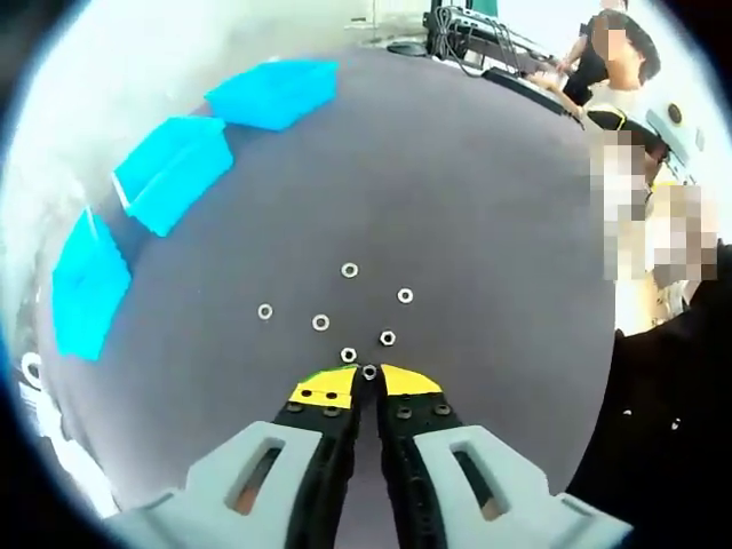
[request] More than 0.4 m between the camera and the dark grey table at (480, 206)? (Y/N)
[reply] N
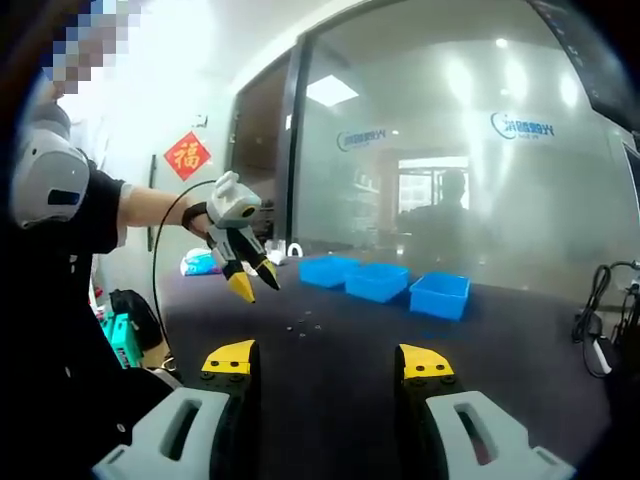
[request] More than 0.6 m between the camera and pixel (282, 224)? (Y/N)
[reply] Y
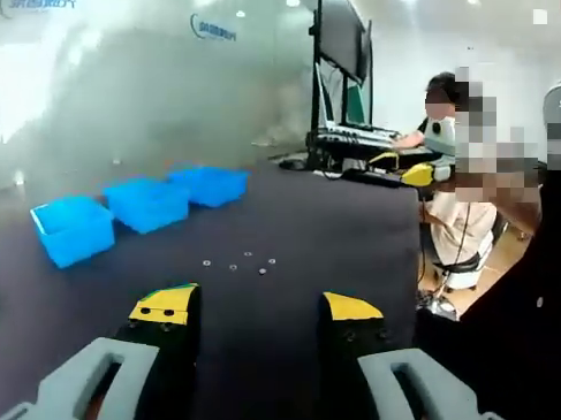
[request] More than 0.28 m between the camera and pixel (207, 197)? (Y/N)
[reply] Y
